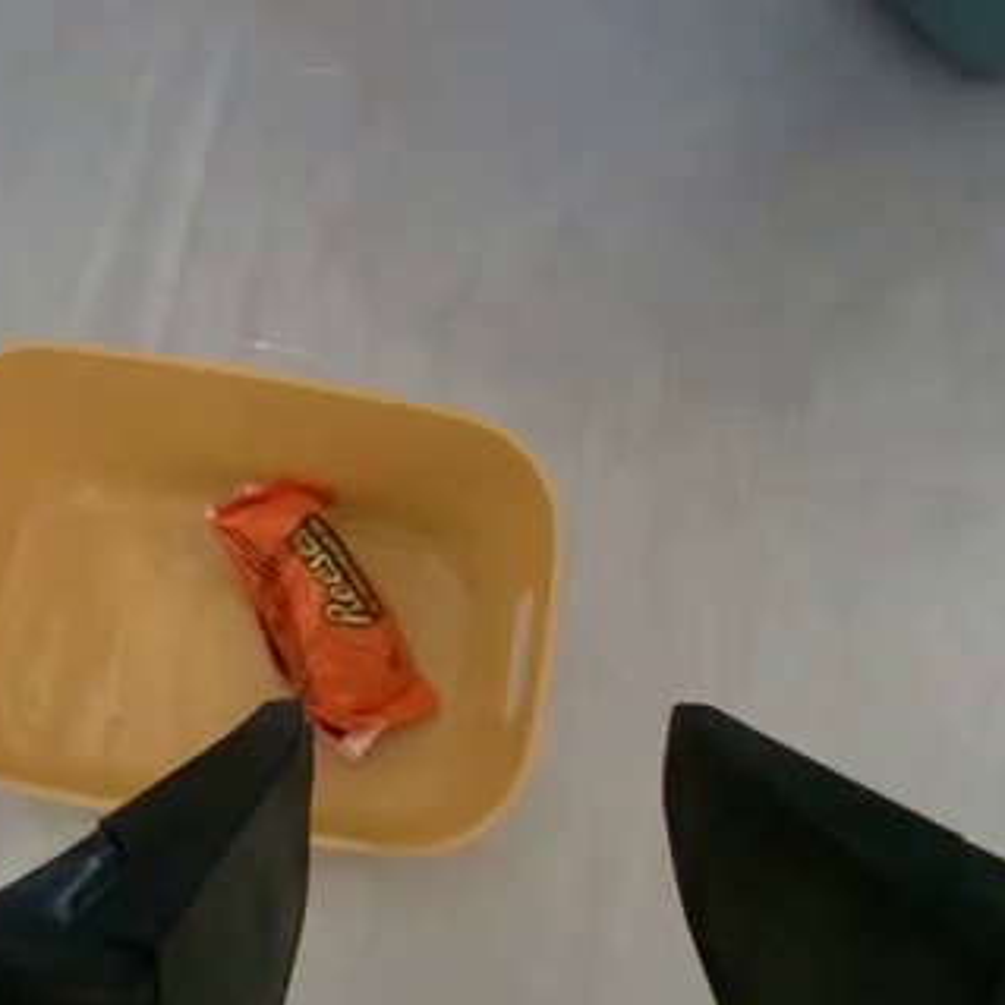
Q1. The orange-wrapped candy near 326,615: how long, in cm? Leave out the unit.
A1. 7.2

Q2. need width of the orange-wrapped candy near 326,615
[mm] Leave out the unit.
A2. 32

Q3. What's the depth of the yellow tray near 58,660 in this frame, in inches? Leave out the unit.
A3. 10.8

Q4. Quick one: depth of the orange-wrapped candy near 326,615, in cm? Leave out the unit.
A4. 26.2

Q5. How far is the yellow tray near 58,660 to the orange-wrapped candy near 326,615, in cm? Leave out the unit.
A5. 7.5

